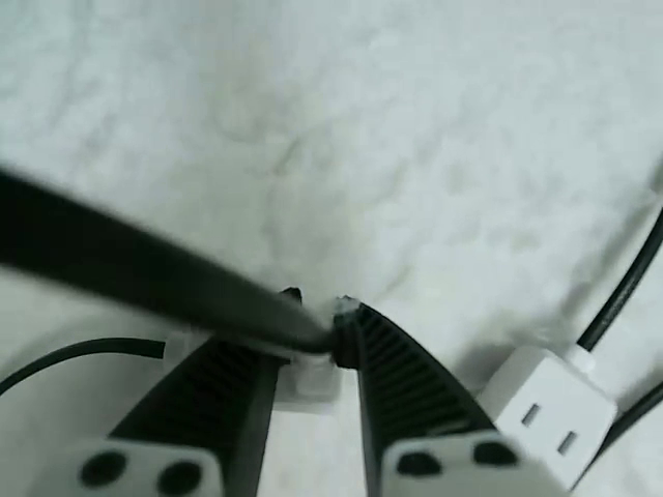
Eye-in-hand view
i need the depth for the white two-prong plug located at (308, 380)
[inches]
5.1 inches
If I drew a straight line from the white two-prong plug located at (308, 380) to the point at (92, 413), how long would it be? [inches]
2.6 inches
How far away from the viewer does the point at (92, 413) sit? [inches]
5.5 inches
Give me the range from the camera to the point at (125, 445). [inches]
3.0 inches
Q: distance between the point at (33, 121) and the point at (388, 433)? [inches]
5.7 inches
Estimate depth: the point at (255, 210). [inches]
5.8 inches
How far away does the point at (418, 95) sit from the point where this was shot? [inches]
5.8 inches
